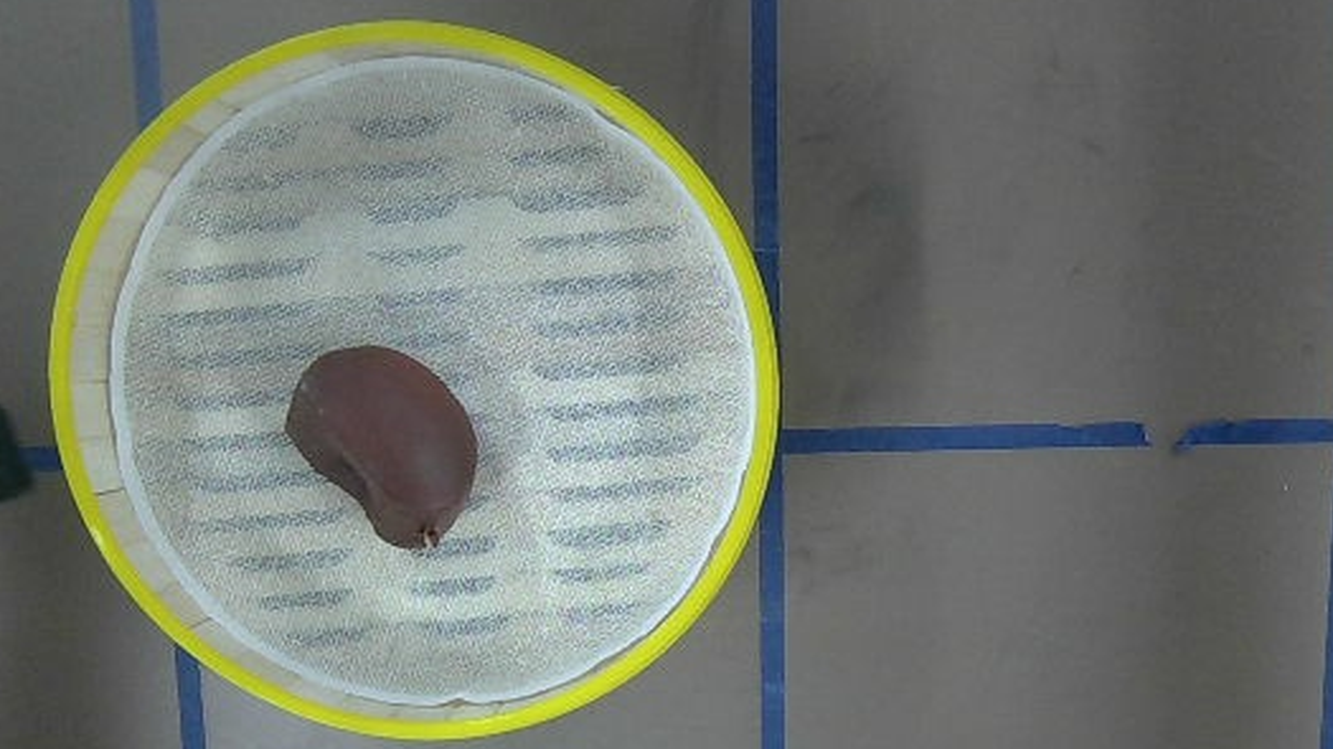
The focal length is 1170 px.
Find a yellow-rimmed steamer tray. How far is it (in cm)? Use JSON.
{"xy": [430, 191], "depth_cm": 38.7}
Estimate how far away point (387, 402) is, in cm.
37.6
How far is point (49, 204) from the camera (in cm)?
46.4
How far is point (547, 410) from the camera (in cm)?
39.9
